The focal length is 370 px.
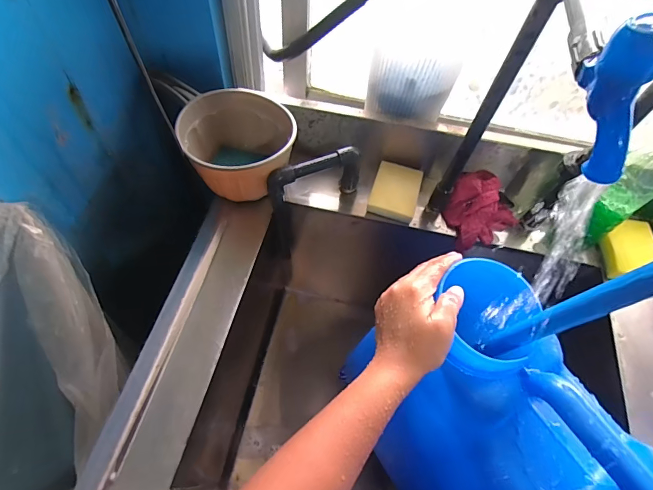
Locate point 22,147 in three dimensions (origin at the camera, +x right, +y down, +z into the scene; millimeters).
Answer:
(-360, -115, 423)

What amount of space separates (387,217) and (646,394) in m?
0.41

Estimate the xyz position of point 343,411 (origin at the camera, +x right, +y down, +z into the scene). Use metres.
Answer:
(0.014, 0.144, 0.323)

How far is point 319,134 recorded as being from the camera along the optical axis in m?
0.63

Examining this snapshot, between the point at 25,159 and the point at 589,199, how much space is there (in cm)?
56.8

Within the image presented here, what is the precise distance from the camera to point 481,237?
1.958ft

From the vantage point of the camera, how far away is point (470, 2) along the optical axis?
0.64m

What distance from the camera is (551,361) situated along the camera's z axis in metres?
0.39

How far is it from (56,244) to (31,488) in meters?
0.44

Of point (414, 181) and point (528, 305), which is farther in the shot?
point (414, 181)

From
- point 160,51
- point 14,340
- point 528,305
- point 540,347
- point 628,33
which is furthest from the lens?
point 160,51

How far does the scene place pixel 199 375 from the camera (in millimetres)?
468

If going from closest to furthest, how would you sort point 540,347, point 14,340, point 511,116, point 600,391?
point 540,347 → point 14,340 → point 600,391 → point 511,116

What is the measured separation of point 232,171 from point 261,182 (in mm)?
46

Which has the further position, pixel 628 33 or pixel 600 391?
pixel 600 391

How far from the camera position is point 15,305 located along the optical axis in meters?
0.45

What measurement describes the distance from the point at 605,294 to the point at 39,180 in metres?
0.61

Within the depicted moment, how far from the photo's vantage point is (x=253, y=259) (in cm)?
56.6

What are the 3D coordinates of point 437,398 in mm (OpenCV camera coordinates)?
(114, 159, 391)

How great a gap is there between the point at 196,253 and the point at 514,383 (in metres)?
0.44

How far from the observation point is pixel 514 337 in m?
0.37

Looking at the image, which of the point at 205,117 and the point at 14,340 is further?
the point at 205,117

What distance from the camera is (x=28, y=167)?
43.7cm
